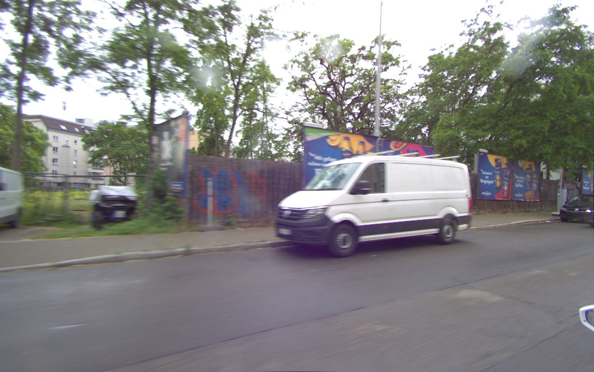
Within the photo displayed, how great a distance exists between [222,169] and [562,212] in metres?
17.0

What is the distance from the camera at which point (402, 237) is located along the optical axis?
9191 millimetres

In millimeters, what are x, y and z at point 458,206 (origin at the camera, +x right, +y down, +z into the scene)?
(4616, 507, 8809)

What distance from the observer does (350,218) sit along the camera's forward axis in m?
6.79

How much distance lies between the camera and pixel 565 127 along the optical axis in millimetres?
17810

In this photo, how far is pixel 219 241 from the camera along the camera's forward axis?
773cm

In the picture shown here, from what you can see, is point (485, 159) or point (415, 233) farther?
point (485, 159)

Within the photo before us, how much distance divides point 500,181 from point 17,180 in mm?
24089

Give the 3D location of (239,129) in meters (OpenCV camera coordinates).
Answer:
(-8.23, -7.72, 41.70)

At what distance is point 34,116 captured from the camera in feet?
234

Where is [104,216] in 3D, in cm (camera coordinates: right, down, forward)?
(-645, 89, 1008)

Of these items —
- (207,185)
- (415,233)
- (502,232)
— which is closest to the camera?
(415,233)

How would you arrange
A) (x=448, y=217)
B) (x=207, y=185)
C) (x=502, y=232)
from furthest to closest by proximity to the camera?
(x=502, y=232) > (x=207, y=185) > (x=448, y=217)

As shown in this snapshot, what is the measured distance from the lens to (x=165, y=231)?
29.2 ft

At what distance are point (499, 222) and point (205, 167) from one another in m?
12.8

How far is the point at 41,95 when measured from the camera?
712 inches

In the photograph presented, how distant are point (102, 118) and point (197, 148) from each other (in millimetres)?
57212

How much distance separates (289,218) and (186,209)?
4.01 metres

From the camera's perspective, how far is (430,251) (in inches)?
283

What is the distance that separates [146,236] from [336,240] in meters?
5.08

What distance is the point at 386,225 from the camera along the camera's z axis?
7294 mm

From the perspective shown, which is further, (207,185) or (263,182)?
(263,182)

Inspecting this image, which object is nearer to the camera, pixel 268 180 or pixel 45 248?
pixel 45 248
